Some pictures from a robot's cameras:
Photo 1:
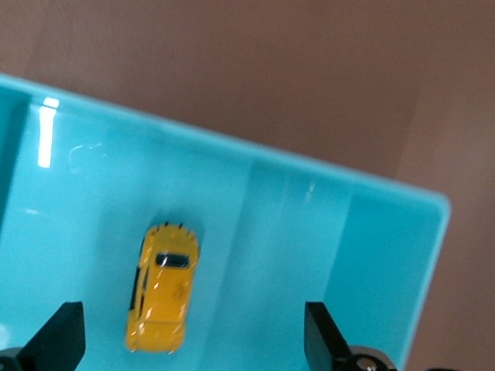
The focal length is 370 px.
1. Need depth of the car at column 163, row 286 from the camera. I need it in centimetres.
27.9 centimeters
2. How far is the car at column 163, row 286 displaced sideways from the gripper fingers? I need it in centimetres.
left by 3.1 centimeters
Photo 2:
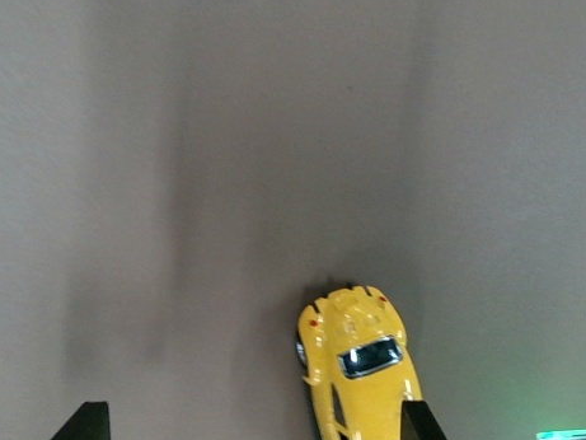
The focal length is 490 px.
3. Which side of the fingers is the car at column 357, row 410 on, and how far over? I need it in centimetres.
right by 3.8 centimeters
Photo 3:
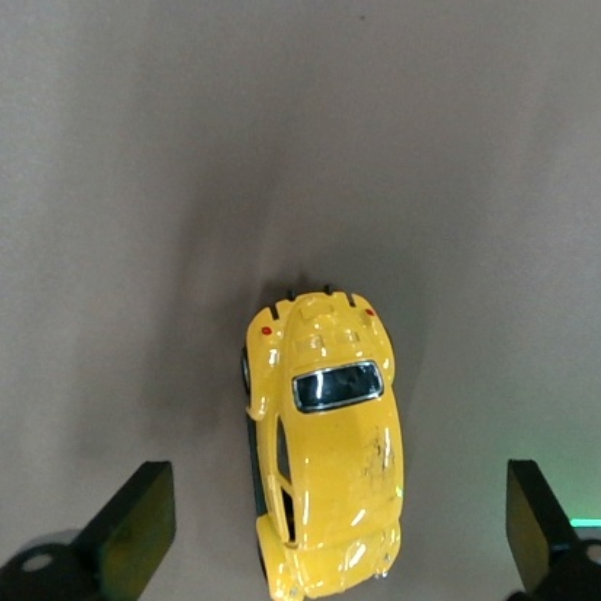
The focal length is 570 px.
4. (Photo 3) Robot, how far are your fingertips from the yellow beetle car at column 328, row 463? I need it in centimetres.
0.9 centimeters
